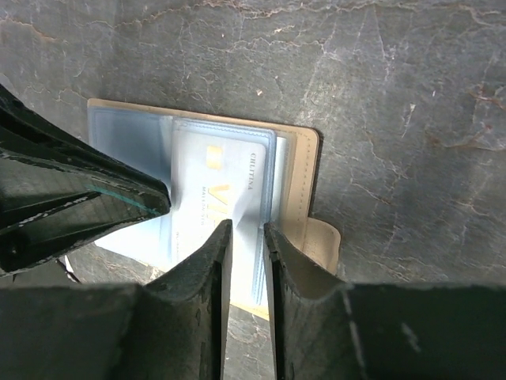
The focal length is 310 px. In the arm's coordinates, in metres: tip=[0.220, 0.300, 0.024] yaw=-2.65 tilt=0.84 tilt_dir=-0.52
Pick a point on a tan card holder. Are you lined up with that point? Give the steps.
Tan card holder: at (311, 235)
Where the gripper would land if it went straight down: (254, 223)
Offset right in the image: about 0.029 m
Offset up in the image: about -0.002 m
Image right, in the arm's axes = (cos(yaw), sin(yaw)) = (cos(-2.65), sin(-2.65)) = (-0.882, -0.472)
Image up, in the arm's axes = (-sin(yaw), cos(yaw)) = (0.472, -0.882)
Move = offset right * image right + offset up * image up = 0.029 * (-0.882, -0.472) + (-0.002) * (0.472, -0.882) = (-0.027, -0.012) m
Goal = tip + move = (0.220, 0.300) + (-0.027, -0.012) = (0.193, 0.288) m
Length of the move = sqrt((-0.027)^2 + (-0.012)^2) = 0.030 m
Lined up (within 0.02 m)? 0.030 >= 0.02, so no
